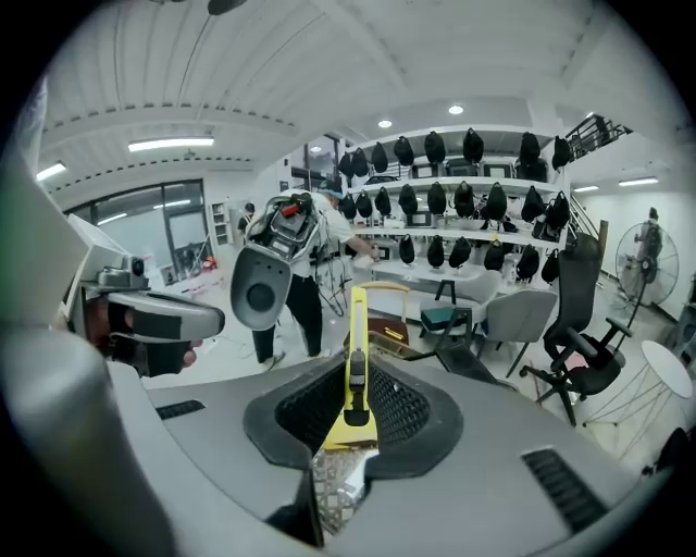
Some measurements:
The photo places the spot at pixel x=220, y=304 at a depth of 2.2m.
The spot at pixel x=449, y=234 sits 1.2m from the camera.
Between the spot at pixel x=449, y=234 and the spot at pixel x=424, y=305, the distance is 0.6m.
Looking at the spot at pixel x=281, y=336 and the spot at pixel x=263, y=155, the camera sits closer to the spot at pixel x=281, y=336.
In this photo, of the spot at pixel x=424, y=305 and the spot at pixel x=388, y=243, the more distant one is the spot at pixel x=388, y=243.
